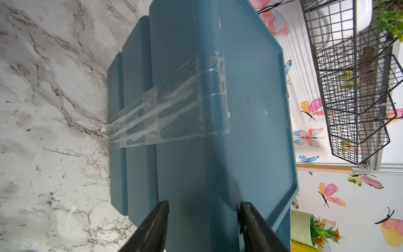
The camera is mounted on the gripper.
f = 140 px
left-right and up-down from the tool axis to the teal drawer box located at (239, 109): Right 0.027 m and up 0.052 m.
